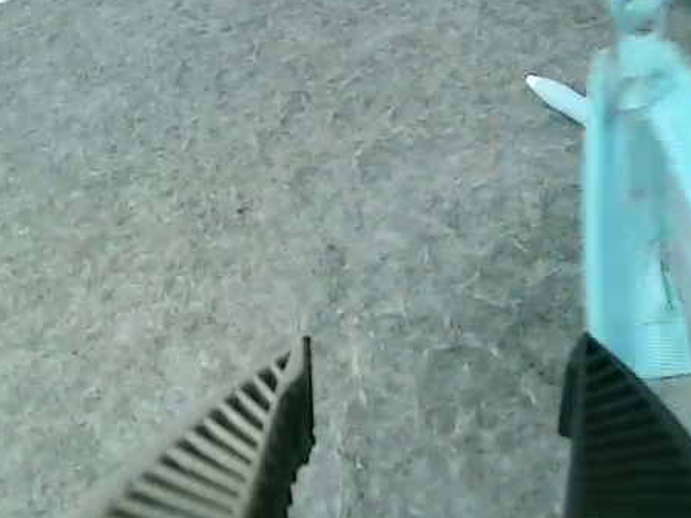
the spot at pixel column 389, row 424 depth estimate	247 mm.
depth reading for the spot at pixel column 304, row 59	321 mm.
depth reading for the spot at pixel column 665, row 467	91 mm.
range to the spot at pixel column 494, row 208	268 mm.
line length the spot at pixel column 141, row 290 to the spot at pixel column 665, row 467	238 mm.
